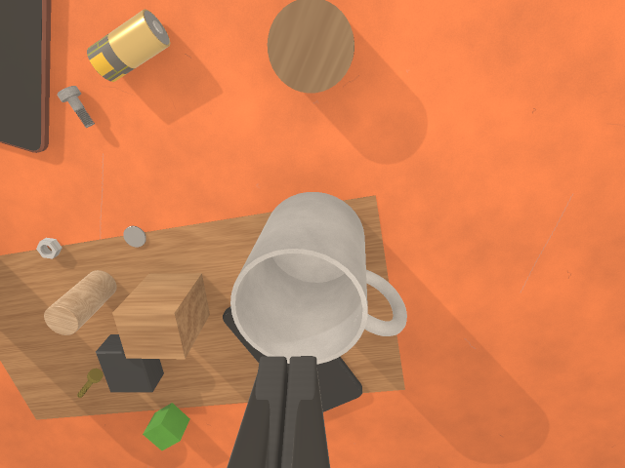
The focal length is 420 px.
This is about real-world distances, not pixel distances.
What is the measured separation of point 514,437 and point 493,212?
245mm

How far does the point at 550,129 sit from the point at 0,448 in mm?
668

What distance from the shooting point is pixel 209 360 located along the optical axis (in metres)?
0.41

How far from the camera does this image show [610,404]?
1.276 feet

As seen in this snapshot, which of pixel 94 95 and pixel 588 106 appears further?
pixel 94 95

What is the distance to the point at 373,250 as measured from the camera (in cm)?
34.9

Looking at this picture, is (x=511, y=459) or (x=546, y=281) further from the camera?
(x=511, y=459)

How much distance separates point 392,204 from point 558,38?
15.5 cm

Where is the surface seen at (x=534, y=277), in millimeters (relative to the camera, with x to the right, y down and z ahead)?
(183, 36, 345)

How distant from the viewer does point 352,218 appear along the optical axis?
0.32 metres

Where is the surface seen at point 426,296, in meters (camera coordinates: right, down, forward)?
(0.098, 0.054, 0.362)

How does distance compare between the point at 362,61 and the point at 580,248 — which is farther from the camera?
the point at 580,248

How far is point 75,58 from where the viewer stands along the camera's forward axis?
0.31 m

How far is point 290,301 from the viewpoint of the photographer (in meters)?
0.33

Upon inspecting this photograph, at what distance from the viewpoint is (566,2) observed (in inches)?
10.50

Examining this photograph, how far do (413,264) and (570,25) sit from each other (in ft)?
0.65

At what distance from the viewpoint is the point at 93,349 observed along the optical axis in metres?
0.42
